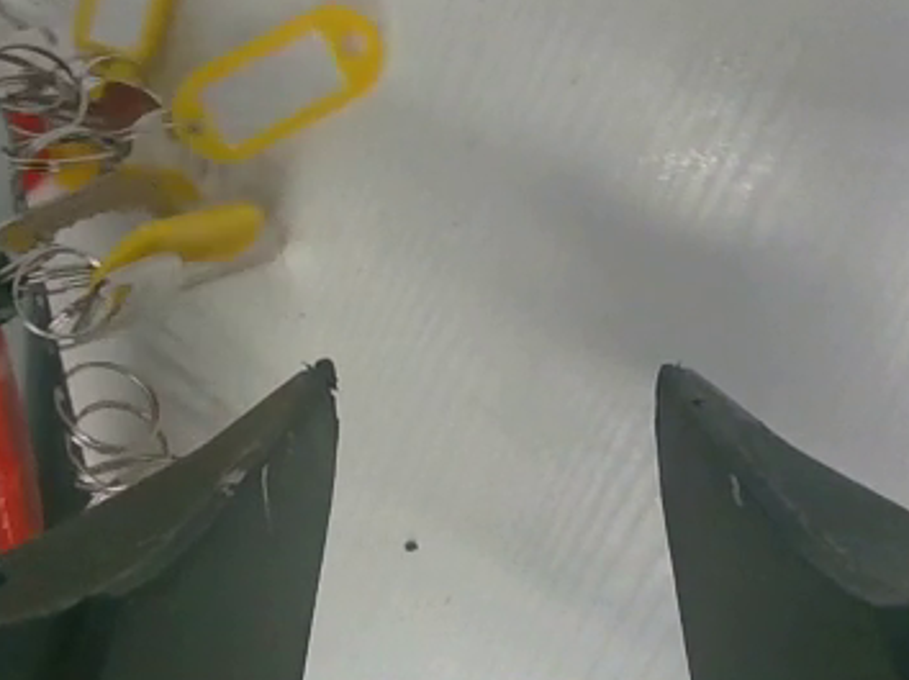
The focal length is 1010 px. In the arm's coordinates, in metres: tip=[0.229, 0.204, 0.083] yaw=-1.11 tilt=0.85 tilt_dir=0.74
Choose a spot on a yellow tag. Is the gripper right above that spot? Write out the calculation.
Yellow tag: pixel (332, 55)
Where the gripper would land: (598, 333)
Gap right in the picture ~ -0.062 m
Gap up in the picture ~ 0.062 m
Picture right, in the arm's axes = (cos(yaw), sin(yaw)) = (cos(-1.11), sin(-1.11)) = (0.445, -0.896)
Picture up, in the arm's axes = (-sin(yaw), cos(yaw)) = (0.896, 0.445)
Move = gap right * picture right + gap up * picture up = -0.062 * (0.445, -0.896) + 0.062 * (0.896, 0.445) = (0.028, 0.083) m
Goal = tip + move = (0.229, 0.204) + (0.028, 0.083) = (0.257, 0.287) m
Length of the move = sqrt(0.028**2 + 0.083**2) = 0.088 m
Lined up (within 0.02 m)? 0.088 >= 0.02, so no
